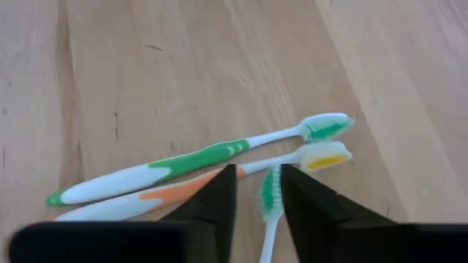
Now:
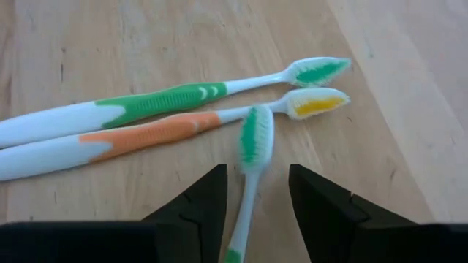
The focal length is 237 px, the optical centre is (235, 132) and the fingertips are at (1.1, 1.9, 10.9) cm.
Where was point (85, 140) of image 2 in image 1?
[144, 197]
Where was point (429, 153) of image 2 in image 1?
[423, 193]
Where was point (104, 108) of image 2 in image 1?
[154, 170]
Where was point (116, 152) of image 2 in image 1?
[164, 204]
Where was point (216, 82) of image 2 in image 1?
[241, 139]
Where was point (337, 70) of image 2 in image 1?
[343, 128]
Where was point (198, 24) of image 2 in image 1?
[221, 80]
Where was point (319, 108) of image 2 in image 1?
[327, 163]
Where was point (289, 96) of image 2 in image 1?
[301, 150]
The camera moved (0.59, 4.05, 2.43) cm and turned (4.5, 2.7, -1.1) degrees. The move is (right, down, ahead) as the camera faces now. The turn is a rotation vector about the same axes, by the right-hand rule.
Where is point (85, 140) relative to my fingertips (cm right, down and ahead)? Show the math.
Same point in image 1: (144, 197)
Lens distortion: small
With the camera's turn undone = (144, 197) rotated by (-4.5, -2.7, 1.1) degrees = (127, 217)
Disparity in y = 217 - 140 = 77 px
Pixels from centre = 217 - 132 = 85 px
Depth = (focal length * move down - pixels from centre * move ahead) / disparity = (237 * 4.05 - 85 * 2.43) / 77 = (959.85 - 206.55) / 77 = 753.3 / 77 = 9.8 cm
Right of the camera = (x - centre x) * depth / focal length = (85 - 235) * 9.8 / 237 = -6.2 cm
Down from the camera = (y - centre y) * depth / focal length = (140 - 132) * 9.8 / 237 = 0.3 cm
From the fingertips = (right, down, depth) - fingertips = (-6.2, 0.3, 9.8) - (1.1, 1.9, 10.9) = (-7.3, -1.6, -1.1) cm
Would closing now pinch that exact spot? no
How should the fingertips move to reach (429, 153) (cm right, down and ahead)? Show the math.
Same point in image 1: (423, 193)
Lens distortion: small
With the camera's turn undone = (423, 193) rotated by (-4.5, -2.7, 1.1) degrees = (408, 214)
Disparity in y = 214 - 153 = 61 px
Pixels from centre = 214 - 132 = 82 px
Depth = (focal length * move down - pixels from centre * move ahead) / disparity = (237 * 4.05 - 82 * 2.43) / 61 = (959.85 - 199.26) / 61 = 760.59 / 61 = 12.5 cm
Right of the camera ≈ 10.4 cm
Down from the camera ≈ 1.1 cm
From the fingertips = (right, down, depth) - fingertips = (10.4, 1.1, 12.5) - (1.1, 1.9, 10.9) = (9.3, -0.8, 1.6) cm
Would closing now pinch that exact spot? no
